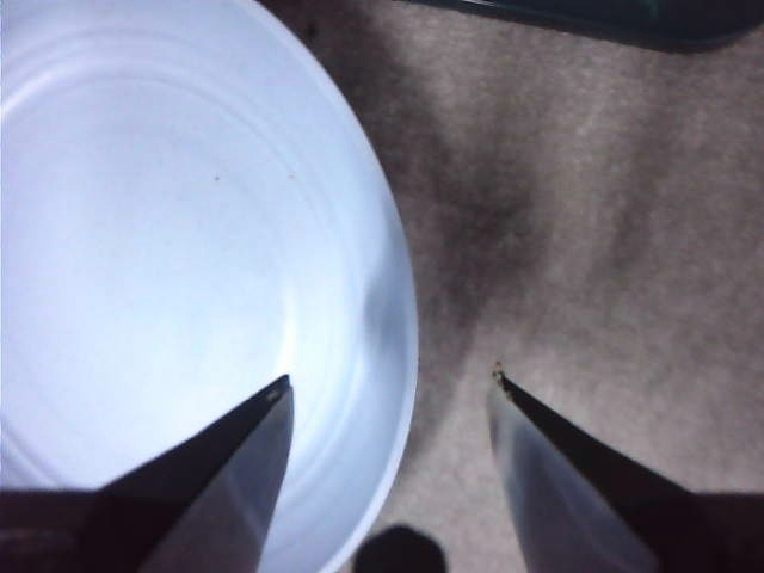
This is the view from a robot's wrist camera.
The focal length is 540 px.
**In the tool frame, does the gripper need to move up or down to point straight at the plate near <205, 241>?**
You'd move up.

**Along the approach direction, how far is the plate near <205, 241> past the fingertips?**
Estimated 5.5 centimeters.

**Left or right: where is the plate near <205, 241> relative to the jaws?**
Left.

